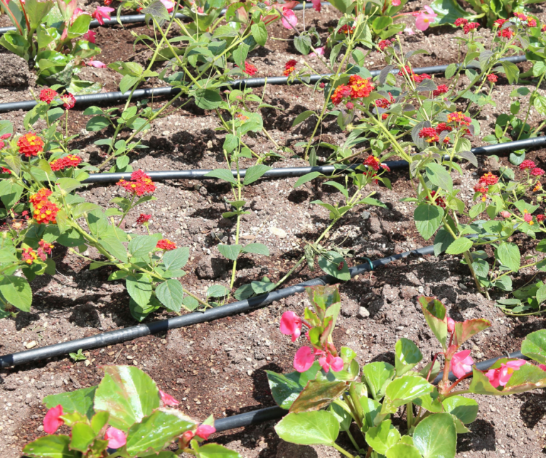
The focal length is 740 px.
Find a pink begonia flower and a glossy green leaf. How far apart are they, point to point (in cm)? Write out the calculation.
Pink begonia flower: pixel (503, 373), depth ≈ 85.8 cm
Glossy green leaf: pixel (157, 431), depth ≈ 80.1 cm
Offset across the image ≈ 39.6 cm
Depth offset = 85.8 − 80.1 = 5.7 cm
Distance = √(offset across the image² + depth offset²) = √(39.6² + 5.7²) = 40.0 cm
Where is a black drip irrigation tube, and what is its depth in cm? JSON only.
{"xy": [280, 411], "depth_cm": 97.5}
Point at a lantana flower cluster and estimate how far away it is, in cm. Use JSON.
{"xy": [138, 183], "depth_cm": 102.0}
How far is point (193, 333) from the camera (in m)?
1.10
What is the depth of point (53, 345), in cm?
104.1
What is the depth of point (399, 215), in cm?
130.5
